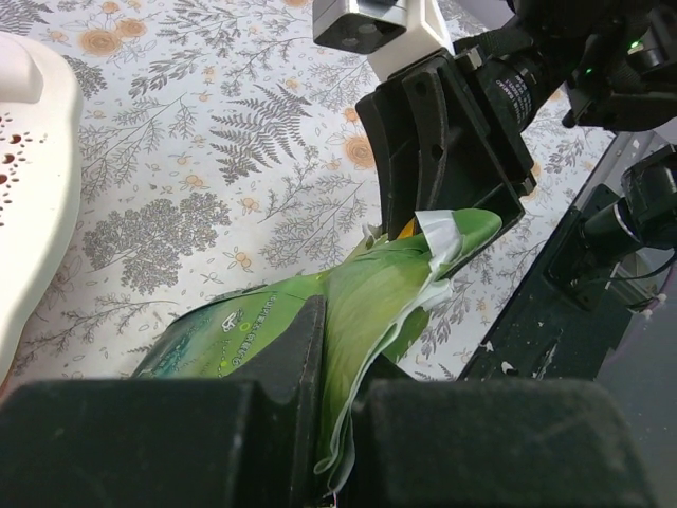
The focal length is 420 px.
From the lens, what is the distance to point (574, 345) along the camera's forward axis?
17.95 inches

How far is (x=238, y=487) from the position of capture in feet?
0.10

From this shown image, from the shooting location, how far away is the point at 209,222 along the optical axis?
15.77 inches

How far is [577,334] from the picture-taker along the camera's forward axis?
46.2 centimetres

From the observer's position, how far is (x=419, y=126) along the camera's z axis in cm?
22.0

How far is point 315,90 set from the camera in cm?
50.7

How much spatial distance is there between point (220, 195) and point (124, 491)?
0.41m

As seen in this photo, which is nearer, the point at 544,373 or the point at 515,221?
the point at 515,221

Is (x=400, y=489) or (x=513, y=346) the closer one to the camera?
(x=400, y=489)

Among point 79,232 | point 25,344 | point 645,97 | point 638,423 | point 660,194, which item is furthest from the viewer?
point 638,423

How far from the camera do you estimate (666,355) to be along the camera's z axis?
0.49 meters

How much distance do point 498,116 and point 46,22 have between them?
0.49 metres

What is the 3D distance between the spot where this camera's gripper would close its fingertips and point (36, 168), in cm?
22.8

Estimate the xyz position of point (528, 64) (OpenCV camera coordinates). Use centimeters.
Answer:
(11.6, -11.3, 24.0)

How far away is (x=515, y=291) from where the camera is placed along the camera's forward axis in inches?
18.44

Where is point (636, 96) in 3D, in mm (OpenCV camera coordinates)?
(191, -100, 255)

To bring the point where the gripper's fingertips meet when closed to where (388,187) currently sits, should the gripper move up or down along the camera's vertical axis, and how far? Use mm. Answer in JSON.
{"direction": "up", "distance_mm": 61}

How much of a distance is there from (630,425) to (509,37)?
0.42 meters

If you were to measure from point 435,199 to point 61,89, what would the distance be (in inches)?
10.65

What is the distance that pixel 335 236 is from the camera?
16.98 inches

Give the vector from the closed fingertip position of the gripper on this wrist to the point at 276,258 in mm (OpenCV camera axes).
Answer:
(-51, -17, 254)

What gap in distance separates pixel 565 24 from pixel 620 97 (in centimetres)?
6.4

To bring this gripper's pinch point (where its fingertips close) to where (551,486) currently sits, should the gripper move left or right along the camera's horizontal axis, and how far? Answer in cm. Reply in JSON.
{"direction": "right", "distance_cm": 1.7}

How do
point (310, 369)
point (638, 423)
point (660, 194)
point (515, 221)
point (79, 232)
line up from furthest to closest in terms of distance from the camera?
1. point (638, 423)
2. point (660, 194)
3. point (79, 232)
4. point (515, 221)
5. point (310, 369)

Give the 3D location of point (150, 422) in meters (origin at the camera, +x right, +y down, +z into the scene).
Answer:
(-0.013, 0.012, 0.031)

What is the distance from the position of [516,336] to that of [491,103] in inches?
12.02

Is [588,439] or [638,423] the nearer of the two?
[588,439]
